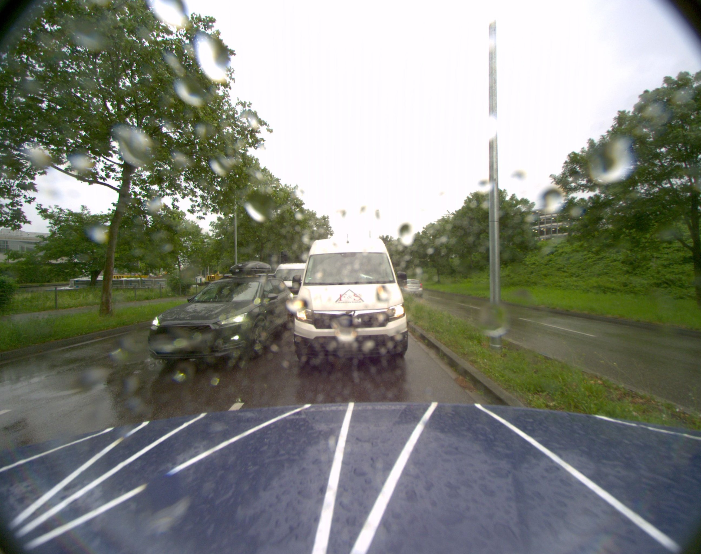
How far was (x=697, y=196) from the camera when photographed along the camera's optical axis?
962cm

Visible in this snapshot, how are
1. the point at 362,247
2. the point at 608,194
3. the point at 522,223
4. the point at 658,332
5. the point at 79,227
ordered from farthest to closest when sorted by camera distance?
the point at 79,227 > the point at 522,223 > the point at 608,194 > the point at 658,332 > the point at 362,247

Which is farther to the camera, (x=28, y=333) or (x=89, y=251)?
(x=89, y=251)

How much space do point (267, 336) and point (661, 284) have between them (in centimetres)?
2127

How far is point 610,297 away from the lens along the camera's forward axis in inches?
554

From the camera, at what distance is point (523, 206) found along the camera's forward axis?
70.7 feet

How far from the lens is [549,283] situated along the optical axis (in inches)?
810

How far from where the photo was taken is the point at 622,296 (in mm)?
14309

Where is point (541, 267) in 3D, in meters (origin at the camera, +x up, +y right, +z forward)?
(1.32, 20.68, 26.88)

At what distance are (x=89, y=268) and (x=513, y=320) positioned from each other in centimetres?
3270

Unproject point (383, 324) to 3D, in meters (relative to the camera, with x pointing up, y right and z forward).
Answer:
(-0.74, 0.53, 4.08)

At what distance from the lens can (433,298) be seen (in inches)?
771

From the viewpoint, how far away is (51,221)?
23208 millimetres

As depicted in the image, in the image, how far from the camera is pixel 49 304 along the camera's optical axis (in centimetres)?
1450

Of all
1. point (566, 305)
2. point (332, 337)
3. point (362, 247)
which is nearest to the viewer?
point (332, 337)

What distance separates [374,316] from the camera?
151 inches

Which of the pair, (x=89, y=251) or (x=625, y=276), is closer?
(x=625, y=276)

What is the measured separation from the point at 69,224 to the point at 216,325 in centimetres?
3074

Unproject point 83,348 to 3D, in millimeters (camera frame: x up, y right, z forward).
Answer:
(-1831, -7177, 6594)

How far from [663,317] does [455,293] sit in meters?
15.4

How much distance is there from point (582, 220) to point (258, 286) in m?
15.9

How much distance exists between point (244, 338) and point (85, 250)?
2819 cm

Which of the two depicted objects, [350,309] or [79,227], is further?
[79,227]
